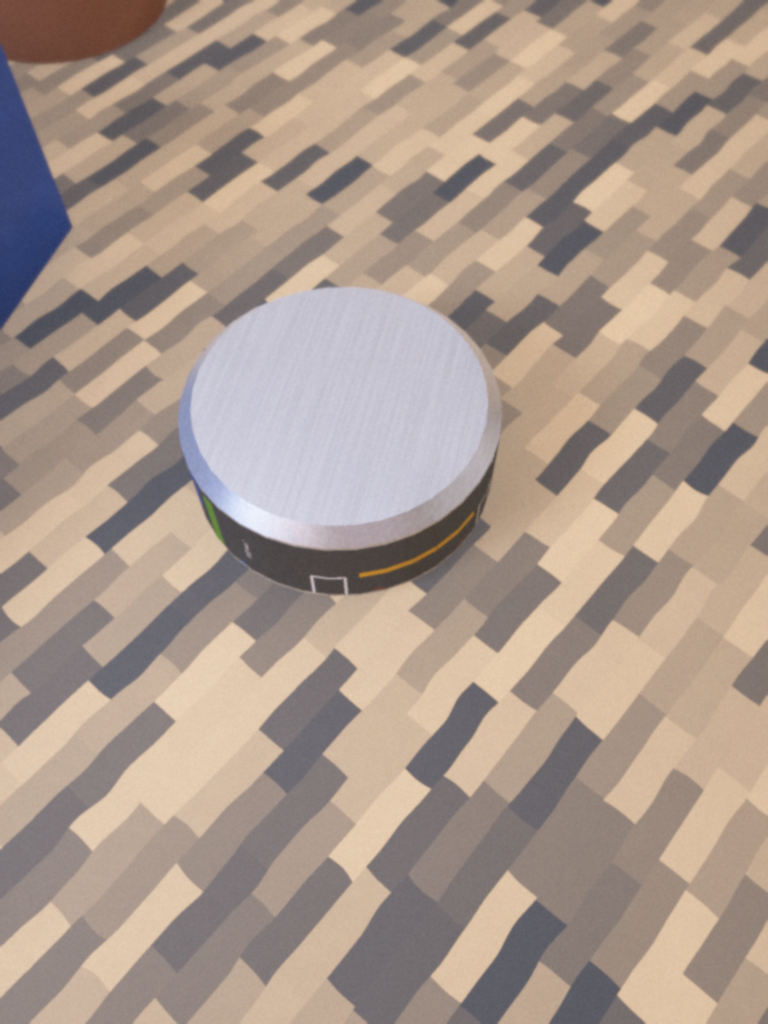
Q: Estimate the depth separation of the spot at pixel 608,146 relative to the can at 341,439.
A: approximately 10.9 centimeters
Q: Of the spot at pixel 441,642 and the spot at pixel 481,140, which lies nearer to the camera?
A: the spot at pixel 441,642
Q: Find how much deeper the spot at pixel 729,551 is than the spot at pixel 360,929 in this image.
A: approximately 4.8 centimeters
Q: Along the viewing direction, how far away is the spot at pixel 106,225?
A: approximately 31.2 centimeters
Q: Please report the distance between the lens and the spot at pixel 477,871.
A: approximately 20.5 centimeters
